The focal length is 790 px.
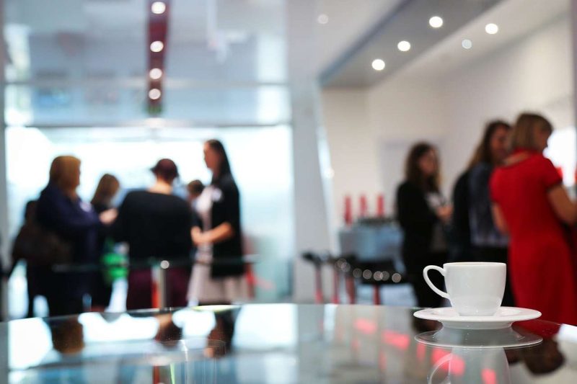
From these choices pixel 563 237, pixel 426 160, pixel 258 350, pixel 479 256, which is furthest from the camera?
pixel 426 160

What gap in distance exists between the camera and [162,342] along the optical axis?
3.92 feet

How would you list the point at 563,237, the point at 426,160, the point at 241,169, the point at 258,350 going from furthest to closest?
the point at 241,169
the point at 426,160
the point at 563,237
the point at 258,350

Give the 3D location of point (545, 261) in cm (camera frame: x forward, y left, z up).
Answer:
(327, -106, -28)

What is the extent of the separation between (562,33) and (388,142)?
4.24 meters

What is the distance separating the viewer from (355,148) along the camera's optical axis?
9.16 m

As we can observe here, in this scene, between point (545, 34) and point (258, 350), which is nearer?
point (258, 350)

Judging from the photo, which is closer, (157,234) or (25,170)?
(157,234)

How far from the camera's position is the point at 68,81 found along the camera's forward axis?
8.27 m

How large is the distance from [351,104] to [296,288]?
222 cm

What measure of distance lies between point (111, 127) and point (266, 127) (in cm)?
185

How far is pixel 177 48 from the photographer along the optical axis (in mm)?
7133

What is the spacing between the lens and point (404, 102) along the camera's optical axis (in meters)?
11.6

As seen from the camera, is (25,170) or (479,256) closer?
(479,256)

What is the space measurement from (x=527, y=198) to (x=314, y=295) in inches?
245

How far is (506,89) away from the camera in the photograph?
9.57m

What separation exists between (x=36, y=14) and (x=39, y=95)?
264 cm

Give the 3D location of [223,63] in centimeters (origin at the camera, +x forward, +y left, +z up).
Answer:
(786, 65, 127)

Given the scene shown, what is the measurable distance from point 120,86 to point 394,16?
3.40m

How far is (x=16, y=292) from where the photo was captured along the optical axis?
9180mm

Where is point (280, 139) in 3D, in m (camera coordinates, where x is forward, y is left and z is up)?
(9.55, 0.10, 0.63)

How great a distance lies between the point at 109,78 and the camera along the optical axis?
27.0ft

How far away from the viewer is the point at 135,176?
31.8 feet
